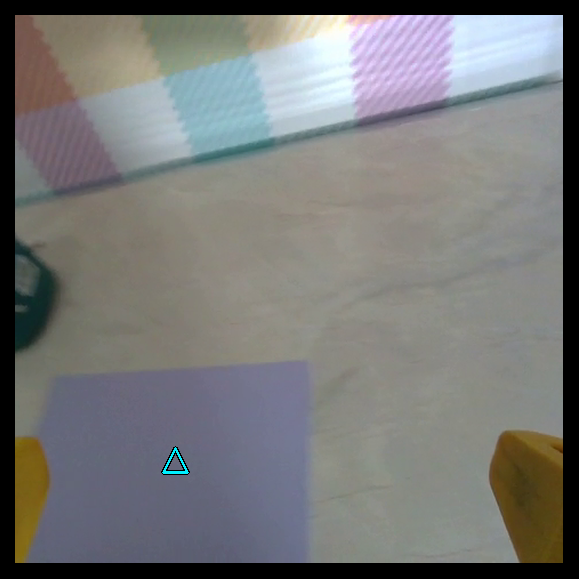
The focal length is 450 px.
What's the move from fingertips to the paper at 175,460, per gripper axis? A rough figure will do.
53 mm to the left, 135 mm down, 125 mm forward

